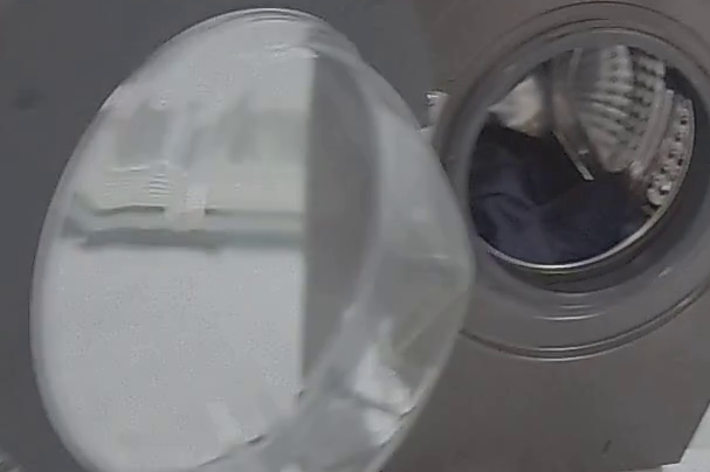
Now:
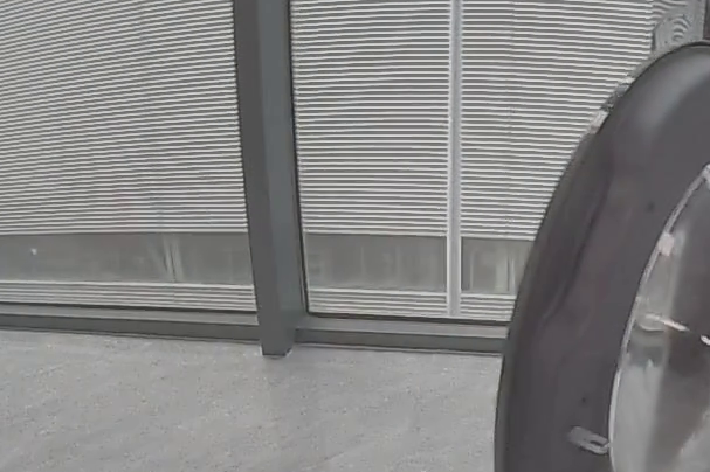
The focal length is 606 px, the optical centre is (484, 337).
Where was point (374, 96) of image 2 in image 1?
out of view
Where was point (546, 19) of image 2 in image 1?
out of view
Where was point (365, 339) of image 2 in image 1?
hidden
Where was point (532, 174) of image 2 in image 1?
hidden
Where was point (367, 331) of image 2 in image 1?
hidden
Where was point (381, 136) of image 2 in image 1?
out of view
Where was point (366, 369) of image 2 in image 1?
hidden
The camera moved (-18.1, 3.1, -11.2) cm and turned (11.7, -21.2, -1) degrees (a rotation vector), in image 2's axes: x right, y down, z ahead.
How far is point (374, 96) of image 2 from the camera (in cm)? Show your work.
Match in image 1: out of view, so can't triangulate
Depth by eye ≈ 134.8 cm
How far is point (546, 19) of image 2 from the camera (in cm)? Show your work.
Match in image 1: out of view, so can't triangulate
Depth by eye ≈ 124.6 cm
